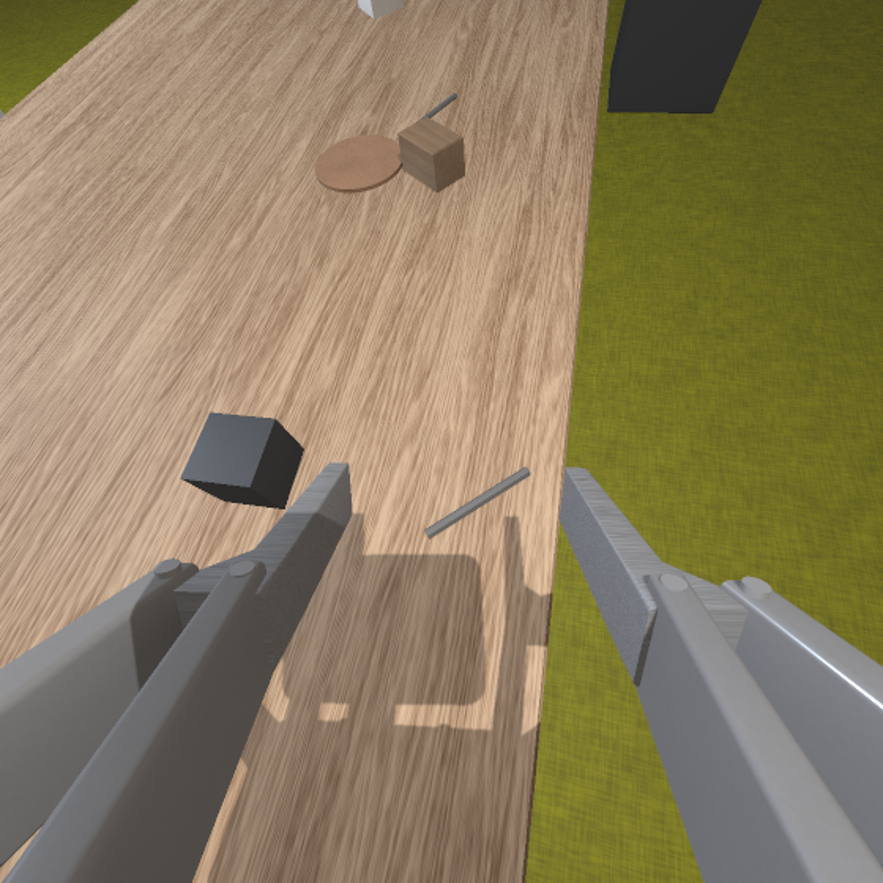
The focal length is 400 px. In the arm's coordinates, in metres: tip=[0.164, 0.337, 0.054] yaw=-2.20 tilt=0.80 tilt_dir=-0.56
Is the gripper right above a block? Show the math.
Block: at (432, 153)
Spot straight below the gripper: (468, 556)
Offset right in the picture ≈ -0.034 m
Offset up in the picture ≈ 0.355 m
Picture right, in the arm's axes = (cos(yaw), sin(yaw)) = (cos(-2.20), sin(-2.20)) = (-0.589, -0.808)
Picture up, in the arm's axes = (-sin(yaw), cos(yaw)) = (0.808, -0.589)
Move = offset right × picture right + offset up × picture up = -0.034 × (-0.589, -0.808) + 0.355 × (0.808, -0.589) = (0.307, -0.182) m
Target = tip + move = (0.164, 0.337) + (0.307, -0.182) = (0.471, 0.155) m
Distance to move = √(0.307² + (-0.182)²) = 0.357 m
Lined up (within 0.02 m)? 0.357 ≥ 0.02, so no
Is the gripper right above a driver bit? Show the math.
Driver bit: at (476, 502)
Spot straight below the gripper: (468, 556)
Offset right in the picture ≈ 0.005 m
Offset up in the picture ≈ 0.032 m
Picture right, in the arm's axes = (cos(yaw), sin(yaw)) = (cos(-2.20), sin(-2.20)) = (-0.589, -0.808)
Picture up, in the arm's axes = (-sin(yaw), cos(yaw)) = (0.808, -0.589)
Move = offset right × picture right + offset up × picture up = 0.005 × (-0.589, -0.808) + 0.032 × (0.808, -0.589) = (0.023, -0.023) m
Target = tip + move = (0.164, 0.337) + (0.023, -0.023) = (0.187, 0.314) m
Distance to move = √(0.023² + (-0.023)²) = 0.033 m
Lined up (within 0.02 m)? 0.033 ≥ 0.02, so no
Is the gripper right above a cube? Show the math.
Cube: at (245, 461)
Spot straight below the gripper: (468, 556)
Offset right in the picture ≈ -0.131 m
Offset up in the picture ≈ 0.044 m
Picture right, in the arm's axes = (cos(yaw), sin(yaw)) = (cos(-2.20), sin(-2.20)) = (-0.589, -0.808)
Picture up, in the arm's axes = (-sin(yaw), cos(yaw)) = (0.808, -0.589)
Move = offset right × picture right + offset up × picture up = -0.131 × (-0.589, -0.808) + 0.044 × (0.808, -0.589) = (0.113, 0.080) m
Target = tip + move = (0.164, 0.337) + (0.113, 0.080) = (0.277, 0.417) m
Distance to move = √(0.113² + 0.080²) = 0.138 m
Lined up (within 0.02 m)? 0.138 ≥ 0.02, so no
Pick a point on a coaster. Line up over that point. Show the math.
Coaster: at (358, 164)
Spot straight below the gripper: (468, 556)
Offset right in the picture ≈ -0.121 m
Offset up in the picture ≈ 0.406 m
Picture right, in the arm's axes = (cos(yaw), sin(yaw)) = (cos(-2.20), sin(-2.20)) = (-0.589, -0.808)
Picture up, in the arm's axes = (-sin(yaw), cos(yaw)) = (0.808, -0.589)
Move = offset right × picture right + offset up × picture up = -0.121 × (-0.589, -0.808) + 0.406 × (0.808, -0.589) = (0.399, -0.141) m
Target = tip + move = (0.164, 0.337) + (0.399, -0.141) = (0.563, 0.196) m
Distance to move = √(0.399² + (-0.141)²) = 0.423 m
Lined up already (within 0.02 m)? 0.423 ≥ 0.02, so no
